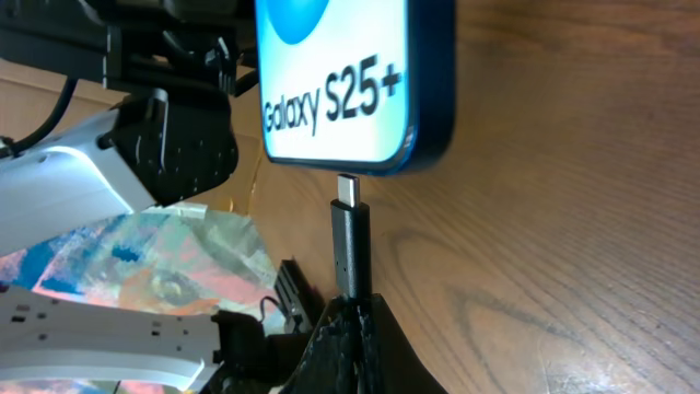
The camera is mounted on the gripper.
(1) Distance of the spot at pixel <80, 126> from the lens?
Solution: Approx. 21.4 centimeters.
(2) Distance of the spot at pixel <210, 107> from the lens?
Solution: Approx. 21.0 centimeters.
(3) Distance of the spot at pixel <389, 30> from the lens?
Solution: Approx. 5.0 centimeters.
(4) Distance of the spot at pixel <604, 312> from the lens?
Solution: Approx. 21.5 centimeters.
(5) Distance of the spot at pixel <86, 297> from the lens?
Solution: Approx. 89.7 centimeters.
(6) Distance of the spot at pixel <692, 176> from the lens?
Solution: Approx. 18.9 centimeters.
